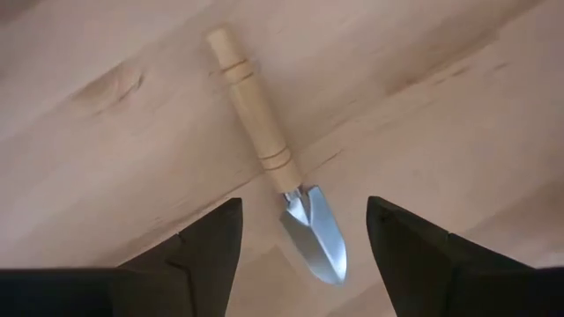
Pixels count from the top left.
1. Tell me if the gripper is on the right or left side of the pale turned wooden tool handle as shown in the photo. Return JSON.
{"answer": "right"}
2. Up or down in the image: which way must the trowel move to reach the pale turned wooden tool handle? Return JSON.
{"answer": "up"}
